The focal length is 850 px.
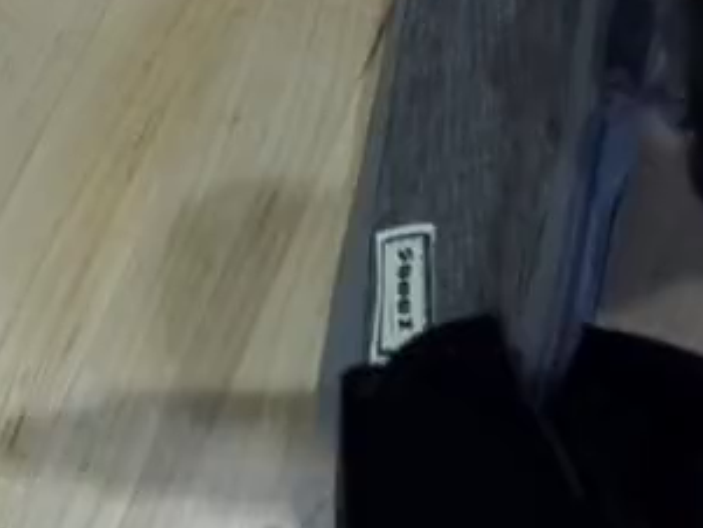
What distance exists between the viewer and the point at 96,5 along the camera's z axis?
0.969 ft

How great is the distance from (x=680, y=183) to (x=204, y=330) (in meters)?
0.165

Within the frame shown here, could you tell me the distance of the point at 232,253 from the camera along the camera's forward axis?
0.274m

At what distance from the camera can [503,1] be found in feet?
0.695

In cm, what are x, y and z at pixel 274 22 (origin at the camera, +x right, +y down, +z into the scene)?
(-2.7, -8.5, 29.7)

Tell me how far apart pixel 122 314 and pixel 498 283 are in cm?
12.7

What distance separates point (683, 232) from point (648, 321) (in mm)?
33

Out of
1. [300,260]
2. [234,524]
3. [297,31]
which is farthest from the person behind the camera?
[297,31]

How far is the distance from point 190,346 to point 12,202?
0.250ft

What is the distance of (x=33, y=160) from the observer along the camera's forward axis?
0.914 ft

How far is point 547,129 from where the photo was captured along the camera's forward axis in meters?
0.197

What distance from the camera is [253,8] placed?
29.8 centimetres

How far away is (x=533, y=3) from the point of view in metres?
0.205

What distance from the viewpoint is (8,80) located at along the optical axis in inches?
11.24

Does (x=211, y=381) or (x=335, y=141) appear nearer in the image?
(x=211, y=381)

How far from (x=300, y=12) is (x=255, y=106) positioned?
0.128 feet

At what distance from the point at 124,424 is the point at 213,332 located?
0.126 ft

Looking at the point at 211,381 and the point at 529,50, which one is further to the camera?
the point at 211,381

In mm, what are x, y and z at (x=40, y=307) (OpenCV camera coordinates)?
(-98, 14, 265)

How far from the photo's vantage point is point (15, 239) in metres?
0.271

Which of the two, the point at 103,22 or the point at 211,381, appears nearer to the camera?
the point at 211,381

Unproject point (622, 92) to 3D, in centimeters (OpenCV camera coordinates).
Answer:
(6.1, -3.9, 19.5)

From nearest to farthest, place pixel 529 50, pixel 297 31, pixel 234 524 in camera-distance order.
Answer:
1. pixel 529 50
2. pixel 234 524
3. pixel 297 31
